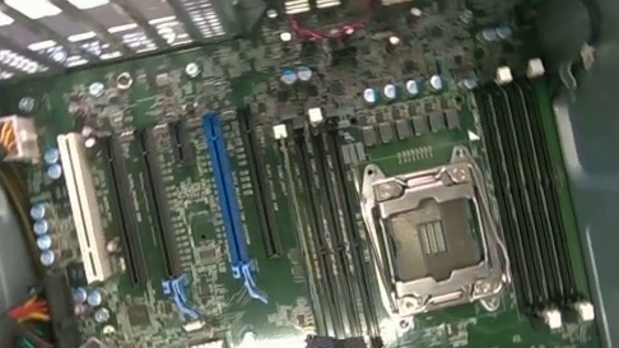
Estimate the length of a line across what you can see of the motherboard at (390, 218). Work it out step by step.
Real size ≈ 30.5 cm
Opposite edges: (73, 289), (564, 180)
Size in the image = √((564 - 73)² + (289 - 180)²) = 503 px
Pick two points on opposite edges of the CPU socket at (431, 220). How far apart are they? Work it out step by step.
Real size ≈ 8.3 cm
Opposite edges: (421, 171), (448, 305)
Size in the image = √((448 - 421)² + (305 - 171)²) = 137 px
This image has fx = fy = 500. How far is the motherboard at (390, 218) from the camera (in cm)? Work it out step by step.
Depth = focal length × real size / size in the image = 500 × 30.5 / 503 = 30.3 cm
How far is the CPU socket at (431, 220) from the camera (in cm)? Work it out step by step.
Depth = focal length × real size / size in the image = 500 × 8.3 / 137 = 30.3 cm
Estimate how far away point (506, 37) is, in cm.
31.1
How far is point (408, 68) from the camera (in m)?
0.31
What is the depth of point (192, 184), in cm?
30.2
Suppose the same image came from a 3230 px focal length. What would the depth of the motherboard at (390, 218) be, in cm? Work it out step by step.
Depth = focal length × real size / size in the image = 3230 × 30.5 / 503 = 195.9 cm
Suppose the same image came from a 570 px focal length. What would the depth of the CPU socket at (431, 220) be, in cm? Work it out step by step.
Depth = focal length × real size / size in the image = 570 × 8.3 / 137 = 34.5 cm
